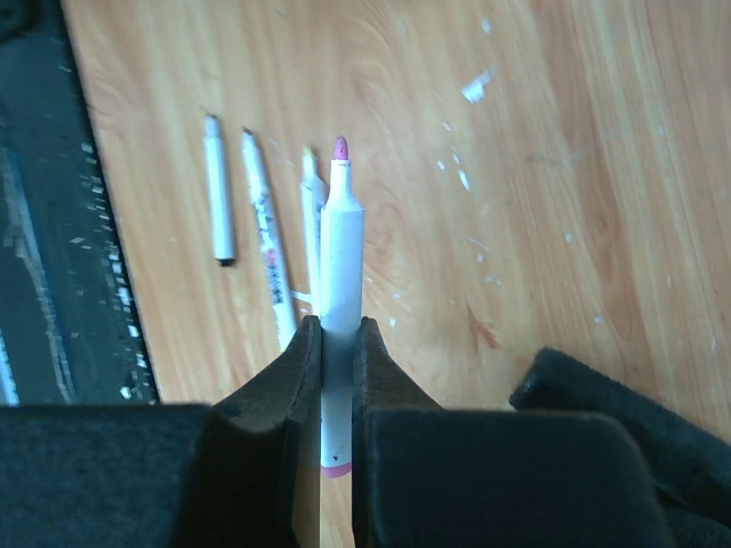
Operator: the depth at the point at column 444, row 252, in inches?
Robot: 8.6 in
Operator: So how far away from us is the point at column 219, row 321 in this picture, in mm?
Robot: 262 mm
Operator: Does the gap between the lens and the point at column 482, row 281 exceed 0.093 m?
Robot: yes
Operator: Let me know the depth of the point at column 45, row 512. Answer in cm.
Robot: 2.9 cm
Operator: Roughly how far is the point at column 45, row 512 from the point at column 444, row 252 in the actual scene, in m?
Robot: 0.201 m
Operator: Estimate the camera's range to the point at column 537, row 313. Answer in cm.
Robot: 20.9 cm
